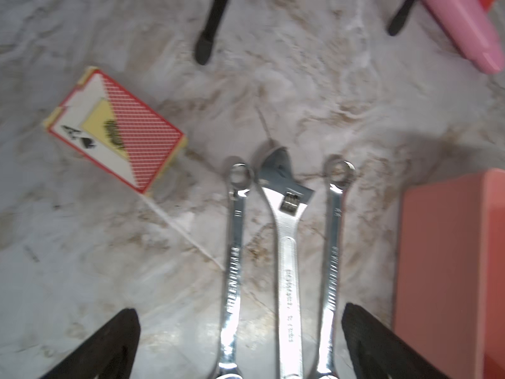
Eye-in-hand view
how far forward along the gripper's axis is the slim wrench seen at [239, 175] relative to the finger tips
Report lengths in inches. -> Estimated 5.7 inches.
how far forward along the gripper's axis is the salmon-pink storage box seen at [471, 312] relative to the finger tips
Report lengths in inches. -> Estimated 2.0 inches.
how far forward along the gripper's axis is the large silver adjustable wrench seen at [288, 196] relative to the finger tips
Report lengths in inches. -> Estimated 5.3 inches.
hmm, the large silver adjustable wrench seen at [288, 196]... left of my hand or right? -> Right.
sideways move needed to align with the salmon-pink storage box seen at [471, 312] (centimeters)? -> From here, 18.5 centimeters right.
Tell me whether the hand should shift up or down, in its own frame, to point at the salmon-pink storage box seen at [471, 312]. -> It's down in the gripper's frame.
